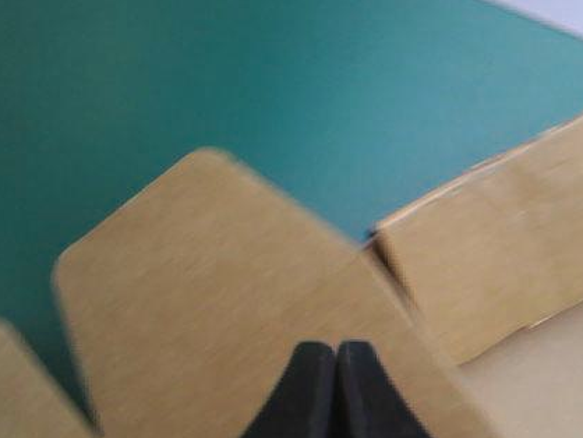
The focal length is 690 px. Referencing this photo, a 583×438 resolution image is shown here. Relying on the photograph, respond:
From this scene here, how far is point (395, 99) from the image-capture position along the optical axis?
51.5 centimetres

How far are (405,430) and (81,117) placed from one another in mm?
465

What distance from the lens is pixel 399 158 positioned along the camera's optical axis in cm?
49.3

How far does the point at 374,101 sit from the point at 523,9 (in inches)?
6.08

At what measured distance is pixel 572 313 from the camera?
0.426 metres

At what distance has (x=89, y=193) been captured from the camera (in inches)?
19.05

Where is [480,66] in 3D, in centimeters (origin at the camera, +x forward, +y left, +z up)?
(52.7, -14.6, 11.8)

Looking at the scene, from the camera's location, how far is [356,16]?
549 millimetres

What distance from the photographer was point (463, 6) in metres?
0.553

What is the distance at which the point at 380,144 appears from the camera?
1.635ft

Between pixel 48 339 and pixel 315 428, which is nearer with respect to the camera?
pixel 315 428

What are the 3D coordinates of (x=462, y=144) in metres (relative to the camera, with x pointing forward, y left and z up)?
(0.497, -0.125, 0.055)

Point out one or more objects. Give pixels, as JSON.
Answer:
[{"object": "lid", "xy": [202, 285]}]

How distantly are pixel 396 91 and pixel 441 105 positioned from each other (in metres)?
0.035

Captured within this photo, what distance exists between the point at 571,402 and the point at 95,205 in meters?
0.330

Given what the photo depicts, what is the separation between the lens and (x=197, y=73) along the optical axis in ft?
1.727

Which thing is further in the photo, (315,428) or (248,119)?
(248,119)
